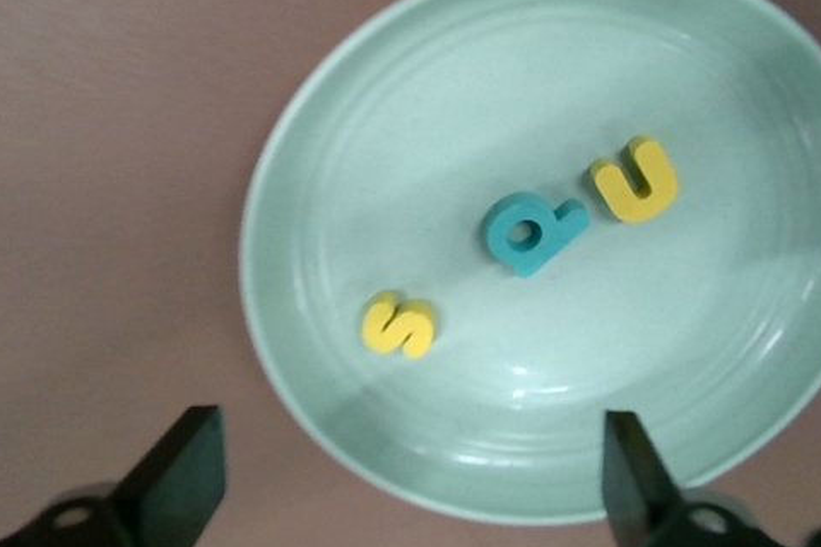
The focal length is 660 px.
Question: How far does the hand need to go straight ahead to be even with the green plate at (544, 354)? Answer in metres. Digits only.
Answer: 0.075

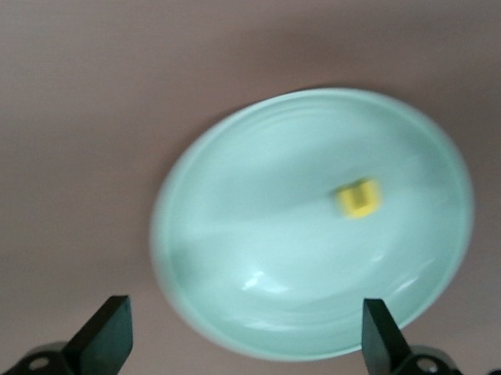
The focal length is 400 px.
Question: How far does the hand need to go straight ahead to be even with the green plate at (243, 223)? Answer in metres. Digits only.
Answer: 0.101

